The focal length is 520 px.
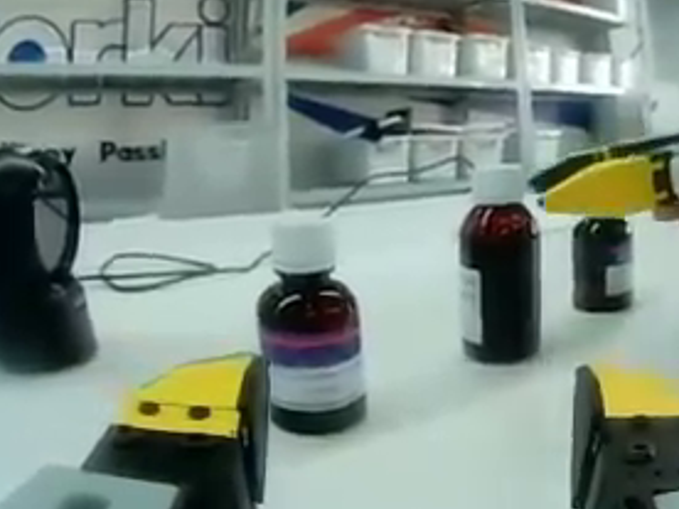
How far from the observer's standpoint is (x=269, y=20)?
2.03 m

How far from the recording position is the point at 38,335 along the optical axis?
0.972 ft

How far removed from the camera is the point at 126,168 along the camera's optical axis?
2216mm

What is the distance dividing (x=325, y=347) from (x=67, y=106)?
2297 mm

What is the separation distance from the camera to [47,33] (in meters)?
1.95

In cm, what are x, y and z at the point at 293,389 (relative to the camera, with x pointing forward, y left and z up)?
(24.1, 2.2, -6.4)

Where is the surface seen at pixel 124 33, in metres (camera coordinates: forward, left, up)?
(2.118, 1.029, 0.969)

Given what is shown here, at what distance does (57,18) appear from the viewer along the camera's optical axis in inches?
77.55

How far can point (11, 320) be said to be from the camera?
289 mm

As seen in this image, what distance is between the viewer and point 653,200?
0.23m

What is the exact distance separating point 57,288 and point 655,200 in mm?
356

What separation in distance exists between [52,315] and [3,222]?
66mm

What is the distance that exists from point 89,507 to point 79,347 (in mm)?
287

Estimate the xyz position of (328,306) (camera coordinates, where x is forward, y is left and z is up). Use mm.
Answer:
(238, 5, -24)

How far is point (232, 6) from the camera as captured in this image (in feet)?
7.55

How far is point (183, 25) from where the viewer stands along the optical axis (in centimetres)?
225.6
